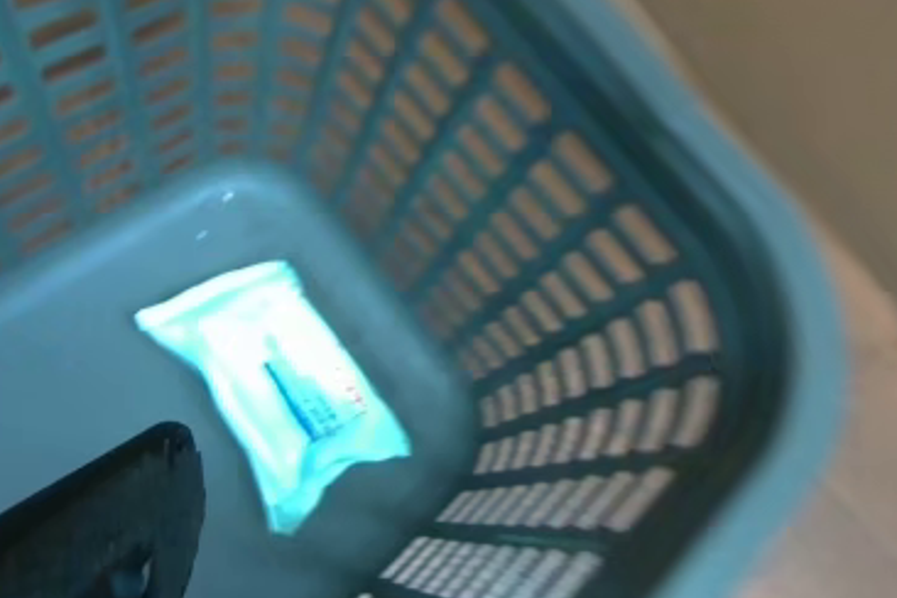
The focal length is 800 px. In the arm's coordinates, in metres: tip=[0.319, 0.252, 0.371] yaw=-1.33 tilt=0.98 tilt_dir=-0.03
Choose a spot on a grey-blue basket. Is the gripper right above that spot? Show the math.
Grey-blue basket: pixel (189, 35)
Where the gripper would land: (280, 554)
Error right in the picture ≈ -0.081 m
Error up in the picture ≈ 0.205 m
Picture right, in the arm's axes = (cos(yaw), sin(yaw)) = (cos(-1.33), sin(-1.33)) = (0.238, -0.971)
Picture up, in the arm's axes = (-sin(yaw), cos(yaw)) = (0.971, 0.238)
Move = error right · picture right + error up · picture up = -0.081 · (0.238, -0.971) + 0.205 · (0.971, 0.238) = (0.180, 0.127) m
New position = tip + move = (0.319, 0.252) + (0.180, 0.127) = (0.499, 0.379) m
Distance to move = √(0.180² + 0.127²) = 0.220 m
Lined up (within 0.02 m)? 0.220 ≥ 0.02, so no
